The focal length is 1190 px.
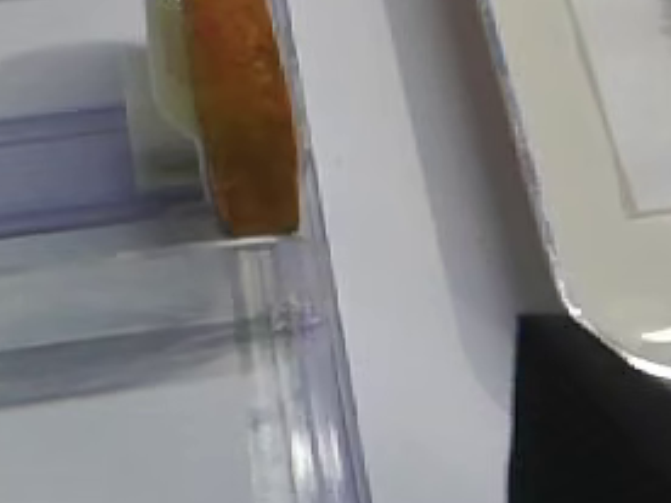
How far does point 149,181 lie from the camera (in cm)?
32.1

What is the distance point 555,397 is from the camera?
0.353 feet

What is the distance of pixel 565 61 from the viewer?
1.149 feet

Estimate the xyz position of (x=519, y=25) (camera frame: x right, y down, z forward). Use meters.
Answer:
(0.054, -0.067, 0.354)

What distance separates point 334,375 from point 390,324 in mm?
21

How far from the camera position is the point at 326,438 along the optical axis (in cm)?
30.7

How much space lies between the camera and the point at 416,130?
1.121ft

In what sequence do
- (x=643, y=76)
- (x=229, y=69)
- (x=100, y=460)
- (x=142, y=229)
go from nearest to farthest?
(x=229, y=69), (x=100, y=460), (x=142, y=229), (x=643, y=76)

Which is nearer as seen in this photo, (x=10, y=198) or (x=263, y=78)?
(x=263, y=78)

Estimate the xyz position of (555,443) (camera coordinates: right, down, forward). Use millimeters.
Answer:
(19, 17, 109)

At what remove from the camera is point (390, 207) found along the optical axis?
332 mm

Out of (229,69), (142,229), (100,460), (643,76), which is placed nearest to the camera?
(229,69)

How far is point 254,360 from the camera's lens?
0.313 m

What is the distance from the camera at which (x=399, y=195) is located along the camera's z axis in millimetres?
334

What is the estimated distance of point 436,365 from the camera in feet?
1.038

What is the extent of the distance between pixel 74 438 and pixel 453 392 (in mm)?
97

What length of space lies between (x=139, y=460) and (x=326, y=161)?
9.7cm

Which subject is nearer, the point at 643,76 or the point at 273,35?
the point at 273,35

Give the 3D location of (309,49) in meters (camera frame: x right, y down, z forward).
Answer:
(-0.007, -0.060, 0.350)

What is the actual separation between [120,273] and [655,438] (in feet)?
0.787

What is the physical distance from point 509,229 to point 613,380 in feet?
0.753

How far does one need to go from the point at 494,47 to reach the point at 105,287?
0.419ft

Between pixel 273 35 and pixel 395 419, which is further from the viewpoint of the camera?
pixel 395 419
